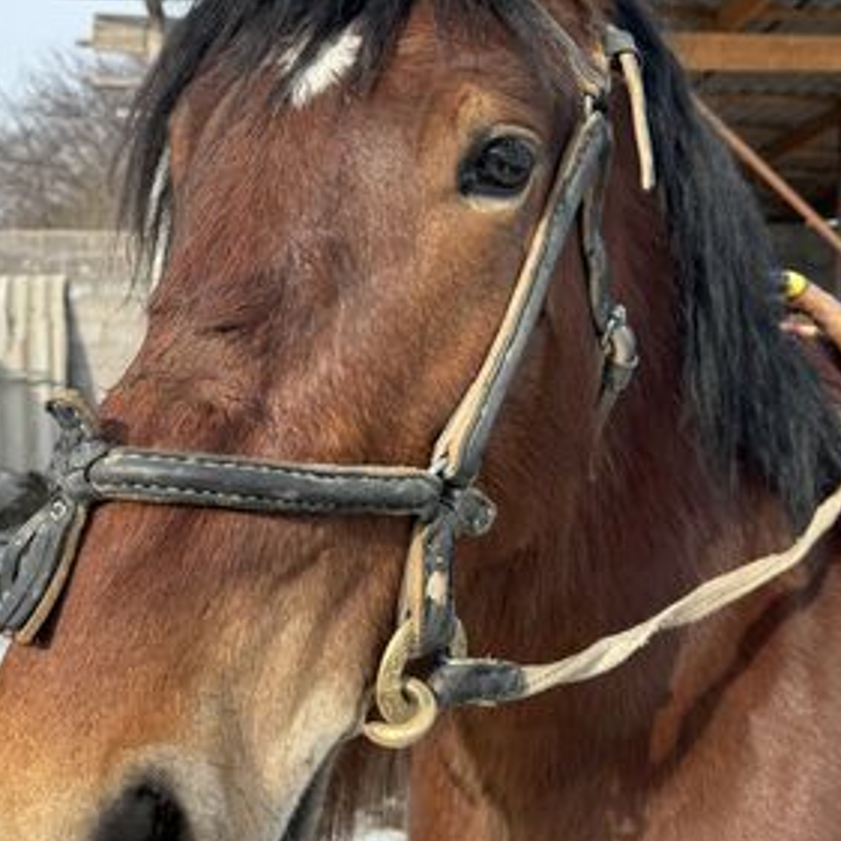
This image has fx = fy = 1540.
- Is the lead rope @ 632,638 more remote from the camera than the leather halter?
- yes
- i need the depth for the surface at 471,43
- It's 1.25 m away.
- By how much does the camera's distance to the surface at 809,734 exceed its distance to the surface at 372,653?
- Approximately 0.35 m.
- Distance, the leather halter @ 369,483 to the lead rope @ 632,638?
- ~0.35 m
- What depth does the camera see the surface at 324,169 at?
- Its depth is about 1.18 m.
